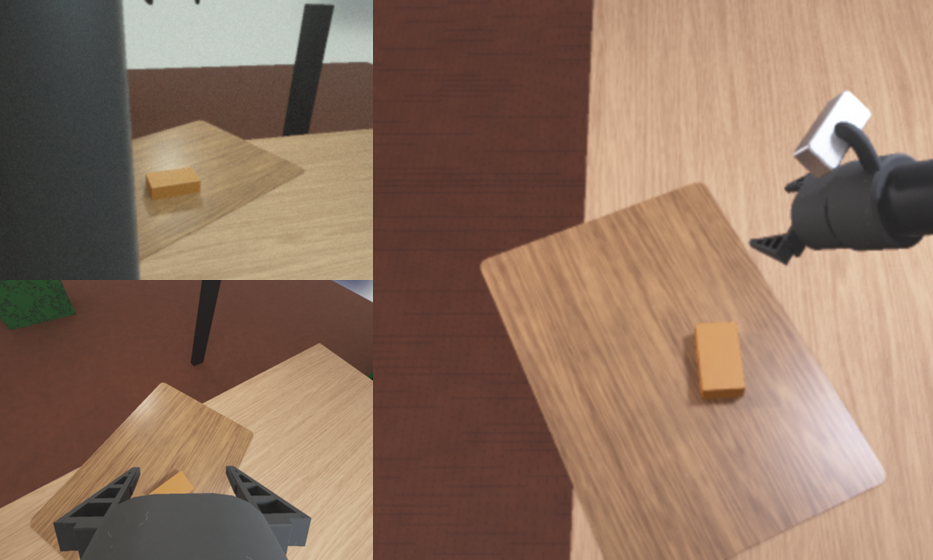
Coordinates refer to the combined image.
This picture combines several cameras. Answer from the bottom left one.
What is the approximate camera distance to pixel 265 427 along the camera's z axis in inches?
21.19

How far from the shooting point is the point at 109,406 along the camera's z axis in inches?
62.42

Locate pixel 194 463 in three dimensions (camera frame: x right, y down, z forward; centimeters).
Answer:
(2.0, 11.4, 46.3)

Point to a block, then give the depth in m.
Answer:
[175, 485], 0.408 m

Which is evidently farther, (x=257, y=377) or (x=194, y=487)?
(x=257, y=377)

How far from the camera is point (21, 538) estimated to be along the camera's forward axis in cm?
35.9

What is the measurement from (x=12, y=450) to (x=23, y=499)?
1.342 m

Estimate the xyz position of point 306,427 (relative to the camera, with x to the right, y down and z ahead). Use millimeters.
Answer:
(371, 22, 551)

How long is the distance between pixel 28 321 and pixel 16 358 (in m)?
0.545

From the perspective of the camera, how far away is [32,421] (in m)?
1.452

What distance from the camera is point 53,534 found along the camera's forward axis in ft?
1.197

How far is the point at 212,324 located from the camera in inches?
91.61

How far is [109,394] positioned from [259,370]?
1.610 metres

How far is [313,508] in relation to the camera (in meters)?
0.436

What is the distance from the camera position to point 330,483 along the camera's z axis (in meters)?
0.472

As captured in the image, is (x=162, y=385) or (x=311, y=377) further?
(x=311, y=377)

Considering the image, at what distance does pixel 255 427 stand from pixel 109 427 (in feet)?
4.223

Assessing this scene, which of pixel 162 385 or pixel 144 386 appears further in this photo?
pixel 144 386
